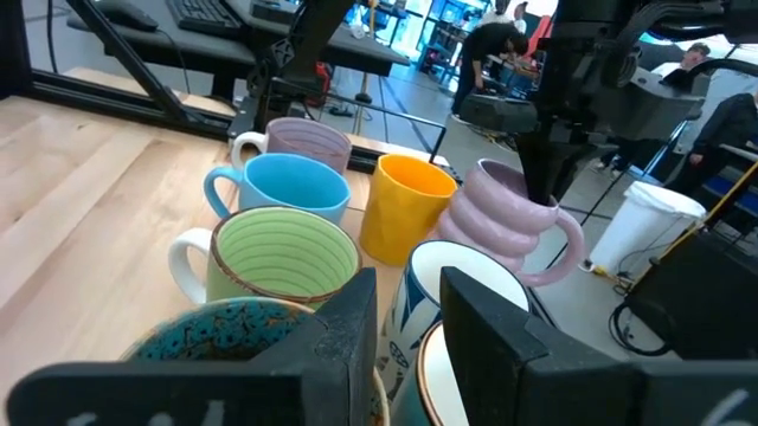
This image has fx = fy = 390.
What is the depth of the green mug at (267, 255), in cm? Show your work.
Physical size ≈ 12.4 cm
Opposite edges: (170, 252), (360, 259)
Apparent size = √((360 − 170)² + (259 − 252)²) = 190 px
Depth = focal length × physical size / apparent size = 390 × 12.4 / 190 = 25.5 cm
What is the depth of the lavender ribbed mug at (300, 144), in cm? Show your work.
Physical size ≈ 12.0 cm
Opposite edges: (232, 142), (351, 146)
Apparent size = √((351 − 232)² + (146 − 142)²) = 119 px
Depth = focal length × physical size / apparent size = 390 × 12.0 / 119 = 39.3 cm
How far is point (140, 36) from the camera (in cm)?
77.9
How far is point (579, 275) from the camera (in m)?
2.452
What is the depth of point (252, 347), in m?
0.187
